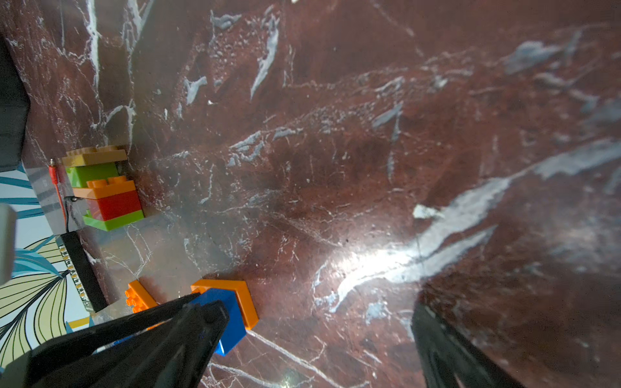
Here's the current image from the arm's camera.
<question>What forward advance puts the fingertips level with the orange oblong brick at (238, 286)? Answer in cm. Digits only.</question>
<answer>5.2</answer>
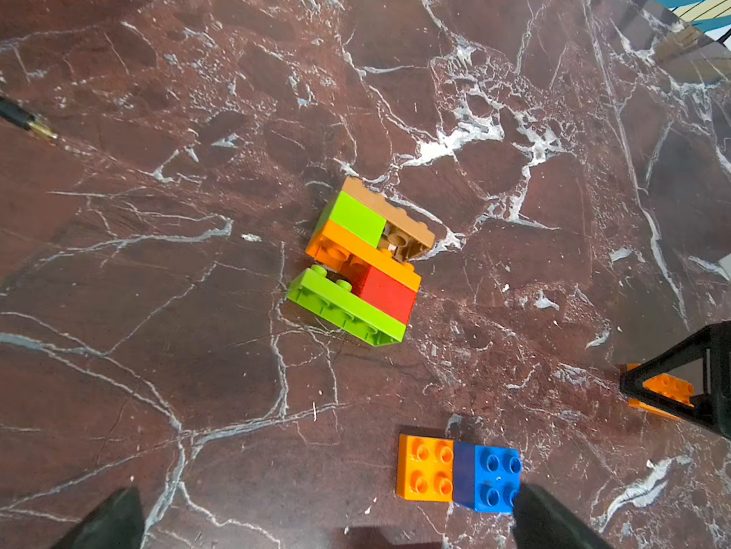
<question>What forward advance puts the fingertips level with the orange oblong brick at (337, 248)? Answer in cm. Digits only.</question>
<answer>14.2</answer>
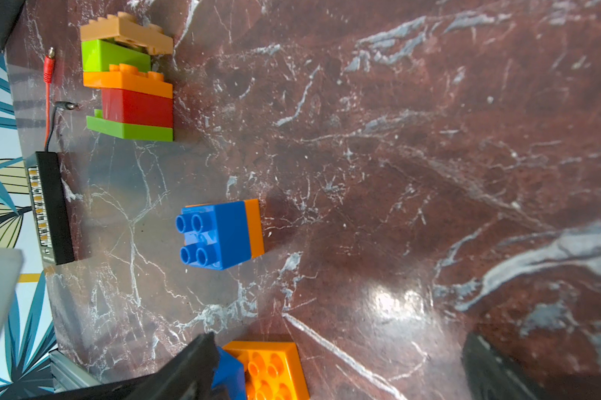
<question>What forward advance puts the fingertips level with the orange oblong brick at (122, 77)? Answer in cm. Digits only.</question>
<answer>11.2</answer>
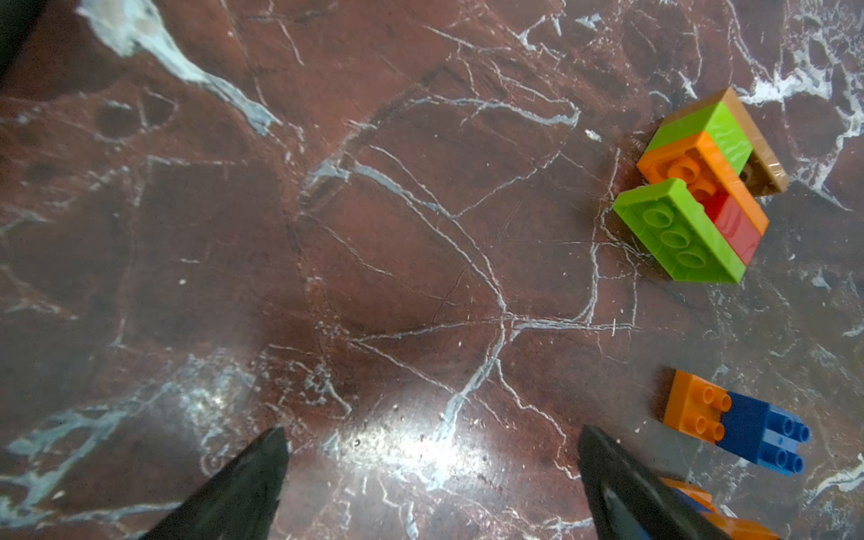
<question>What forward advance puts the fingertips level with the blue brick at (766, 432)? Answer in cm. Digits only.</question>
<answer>4.7</answer>
